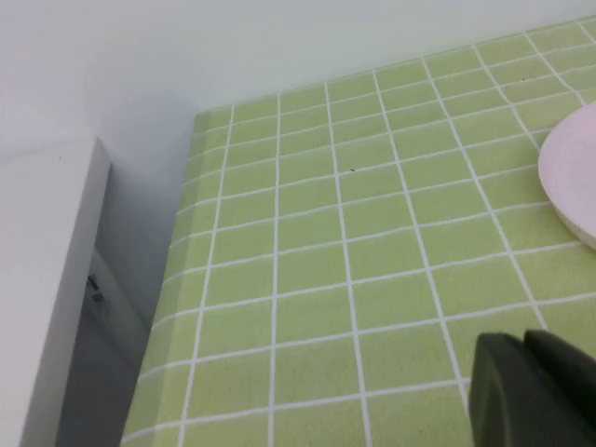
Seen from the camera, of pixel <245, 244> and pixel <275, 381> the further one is pixel <245, 244>.
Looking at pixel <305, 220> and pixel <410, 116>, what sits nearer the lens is pixel <305, 220>.
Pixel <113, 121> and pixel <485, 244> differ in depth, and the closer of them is pixel <485, 244>.
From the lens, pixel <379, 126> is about 474 mm away.
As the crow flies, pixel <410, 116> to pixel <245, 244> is 181 mm.
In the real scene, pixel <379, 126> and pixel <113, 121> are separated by 255 mm, point to point.
